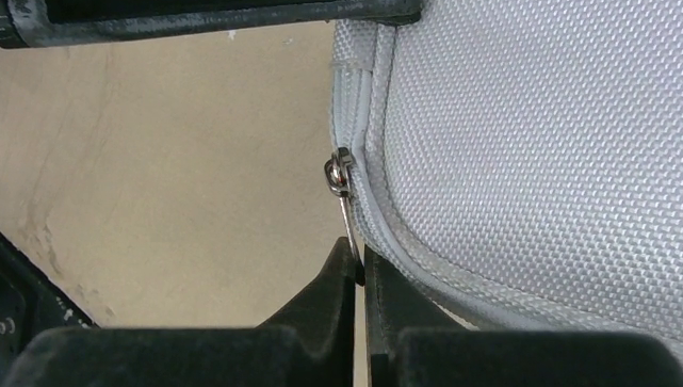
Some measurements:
1. Quick one: depth of the spot at pixel (428, 38)?
A) 11.0 cm B) 2.5 cm C) 6.7 cm D) 4.1 cm
A) 11.0 cm
2. Please compute the straight-line distance between the spot at pixel (162, 203) and the spot at pixel (379, 168).
A) 21.0 cm B) 11.7 cm
A) 21.0 cm
3. Identify whichever of the spot at pixel (289, 131) and the spot at pixel (379, 168) lies farther from the camera.
A) the spot at pixel (379, 168) B) the spot at pixel (289, 131)
B) the spot at pixel (289, 131)
4. Looking at this photo, is the spot at pixel (162, 203) farther from the camera than the spot at pixel (567, 27)?
A) No B) Yes
B) Yes
